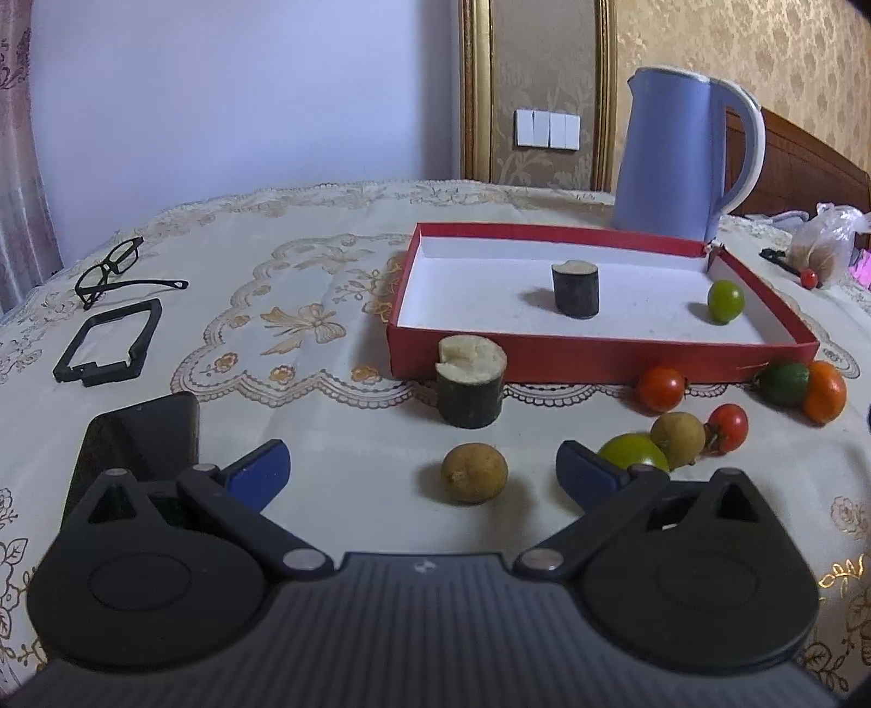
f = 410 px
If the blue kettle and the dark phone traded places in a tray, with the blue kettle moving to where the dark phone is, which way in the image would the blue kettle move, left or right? left
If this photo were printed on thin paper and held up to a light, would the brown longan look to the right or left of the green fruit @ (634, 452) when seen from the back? right
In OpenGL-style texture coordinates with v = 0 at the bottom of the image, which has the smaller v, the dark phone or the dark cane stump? the dark phone
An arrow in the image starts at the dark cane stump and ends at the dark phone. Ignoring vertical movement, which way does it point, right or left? left
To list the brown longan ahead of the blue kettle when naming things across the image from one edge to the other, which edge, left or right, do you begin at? left
